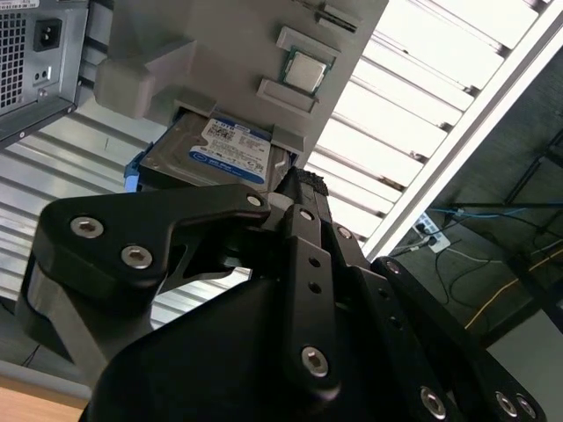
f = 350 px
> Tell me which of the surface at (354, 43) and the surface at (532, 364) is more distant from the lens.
The surface at (532, 364) is further away.
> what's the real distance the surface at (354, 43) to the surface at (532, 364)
About 1789 mm, straight-line.
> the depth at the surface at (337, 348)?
Looks like 68 mm.
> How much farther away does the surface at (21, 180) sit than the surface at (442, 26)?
Just about 104 mm.
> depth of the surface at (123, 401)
About 50 mm from the camera.
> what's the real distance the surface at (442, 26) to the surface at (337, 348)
My estimate is 335 mm.
